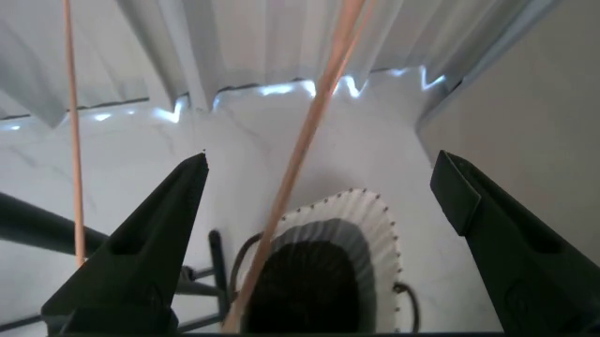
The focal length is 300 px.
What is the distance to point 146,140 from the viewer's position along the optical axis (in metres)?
1.143

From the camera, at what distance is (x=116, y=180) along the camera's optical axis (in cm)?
107.3

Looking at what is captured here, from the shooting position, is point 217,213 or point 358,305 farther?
point 217,213

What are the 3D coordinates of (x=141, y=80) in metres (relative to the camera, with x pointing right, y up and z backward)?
(-0.584, 0.330, -1.117)

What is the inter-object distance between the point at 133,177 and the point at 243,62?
58.2 centimetres

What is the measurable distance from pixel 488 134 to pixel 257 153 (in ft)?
2.698

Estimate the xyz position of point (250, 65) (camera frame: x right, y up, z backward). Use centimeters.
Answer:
(-18.3, 40.2, -116.5)

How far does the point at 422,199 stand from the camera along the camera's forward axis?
46.85 inches

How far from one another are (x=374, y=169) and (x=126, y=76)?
3.249 feet

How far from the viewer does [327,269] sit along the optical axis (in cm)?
96.4

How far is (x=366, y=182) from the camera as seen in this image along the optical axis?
1.192 meters

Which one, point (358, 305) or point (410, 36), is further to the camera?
point (410, 36)

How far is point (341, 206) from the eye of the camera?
736 millimetres

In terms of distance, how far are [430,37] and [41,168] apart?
1.581 metres

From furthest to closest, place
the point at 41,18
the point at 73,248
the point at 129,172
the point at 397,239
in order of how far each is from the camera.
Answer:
the point at 129,172 → the point at 41,18 → the point at 397,239 → the point at 73,248

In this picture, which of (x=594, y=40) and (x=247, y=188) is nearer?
(x=594, y=40)

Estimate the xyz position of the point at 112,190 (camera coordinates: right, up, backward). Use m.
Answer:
(-0.651, -0.074, -1.056)

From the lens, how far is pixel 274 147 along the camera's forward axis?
3.937ft

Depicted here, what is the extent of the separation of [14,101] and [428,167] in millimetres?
1573

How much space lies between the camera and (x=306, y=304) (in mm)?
947

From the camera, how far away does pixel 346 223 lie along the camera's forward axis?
818mm

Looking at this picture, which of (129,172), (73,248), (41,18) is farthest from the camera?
(129,172)

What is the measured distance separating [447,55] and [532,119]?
1.901 feet
